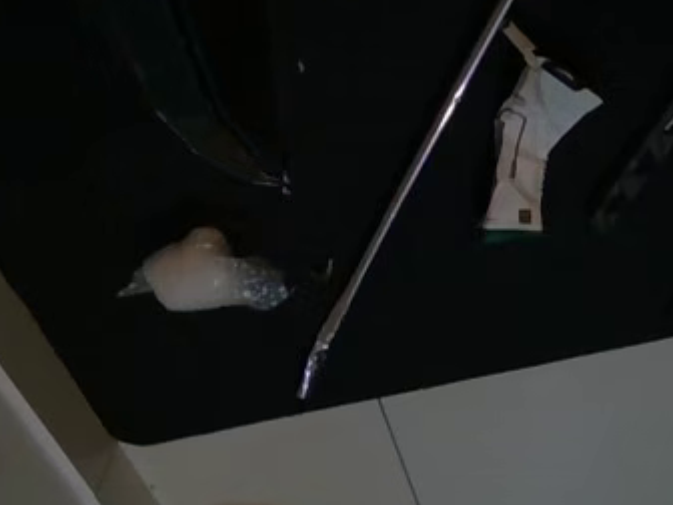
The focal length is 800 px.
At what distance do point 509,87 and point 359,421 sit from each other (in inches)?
15.88

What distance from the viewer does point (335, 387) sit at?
816 millimetres

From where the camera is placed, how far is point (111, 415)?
856 millimetres

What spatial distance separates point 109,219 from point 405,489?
449mm

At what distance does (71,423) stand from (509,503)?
0.488 meters

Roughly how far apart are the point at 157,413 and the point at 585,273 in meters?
0.459

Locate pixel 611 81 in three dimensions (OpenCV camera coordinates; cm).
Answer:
(22.1, -13.9, 61.4)

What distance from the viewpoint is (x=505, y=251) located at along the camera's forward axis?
0.709m

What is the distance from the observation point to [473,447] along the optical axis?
2.843 ft

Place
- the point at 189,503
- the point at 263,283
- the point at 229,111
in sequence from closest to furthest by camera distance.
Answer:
the point at 229,111 < the point at 263,283 < the point at 189,503

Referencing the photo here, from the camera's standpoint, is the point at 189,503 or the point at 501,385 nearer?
the point at 501,385

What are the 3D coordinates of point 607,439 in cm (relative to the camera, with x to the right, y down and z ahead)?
(30.3, 21.0, 85.3)

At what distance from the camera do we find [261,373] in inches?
31.91

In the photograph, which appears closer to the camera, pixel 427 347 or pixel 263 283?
pixel 263 283

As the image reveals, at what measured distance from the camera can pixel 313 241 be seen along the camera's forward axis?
714 millimetres

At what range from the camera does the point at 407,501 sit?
920 mm

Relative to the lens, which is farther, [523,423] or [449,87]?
[523,423]

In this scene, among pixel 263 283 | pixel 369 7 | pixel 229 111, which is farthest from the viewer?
pixel 263 283

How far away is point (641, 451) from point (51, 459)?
24.35 inches

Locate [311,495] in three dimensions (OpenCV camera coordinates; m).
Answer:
(-0.027, 0.279, 0.921)

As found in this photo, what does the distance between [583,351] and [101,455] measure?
50.4cm

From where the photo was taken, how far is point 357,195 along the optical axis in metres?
0.685

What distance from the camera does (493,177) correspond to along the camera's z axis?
0.658 meters
